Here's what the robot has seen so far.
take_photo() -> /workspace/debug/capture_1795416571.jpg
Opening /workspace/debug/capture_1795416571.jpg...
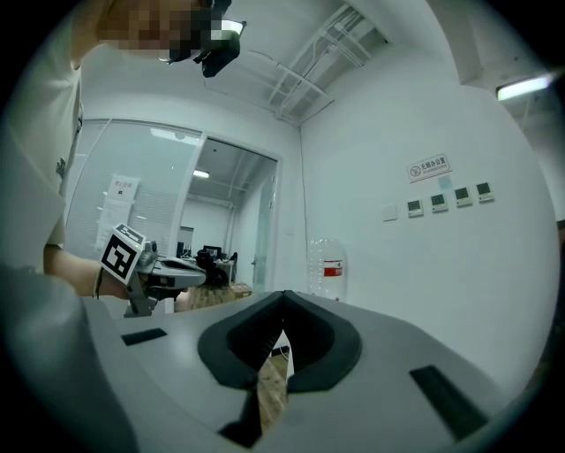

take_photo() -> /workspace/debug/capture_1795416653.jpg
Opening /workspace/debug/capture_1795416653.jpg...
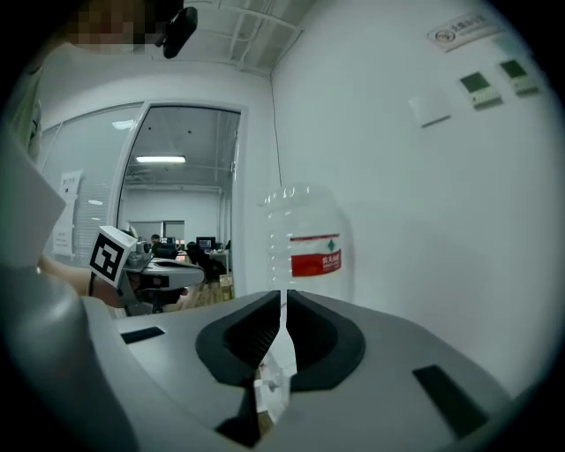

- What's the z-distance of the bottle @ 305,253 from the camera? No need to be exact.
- Around 33cm
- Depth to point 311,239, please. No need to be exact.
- Around 33cm
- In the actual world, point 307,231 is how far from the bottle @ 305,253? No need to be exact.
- Around 5cm
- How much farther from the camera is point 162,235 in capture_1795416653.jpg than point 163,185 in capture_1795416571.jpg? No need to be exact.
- 257cm
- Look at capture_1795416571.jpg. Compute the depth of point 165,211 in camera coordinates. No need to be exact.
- Around 96cm
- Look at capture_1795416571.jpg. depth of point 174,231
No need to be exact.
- Around 98cm
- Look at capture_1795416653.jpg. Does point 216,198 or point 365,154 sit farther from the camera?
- Point 216,198
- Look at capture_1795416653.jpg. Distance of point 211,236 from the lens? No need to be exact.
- Around 414cm
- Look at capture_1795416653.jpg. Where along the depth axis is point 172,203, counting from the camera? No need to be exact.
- Around 369cm
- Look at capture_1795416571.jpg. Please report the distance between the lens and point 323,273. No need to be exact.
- Around 81cm
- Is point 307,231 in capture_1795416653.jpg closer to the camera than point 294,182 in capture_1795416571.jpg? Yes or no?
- Yes
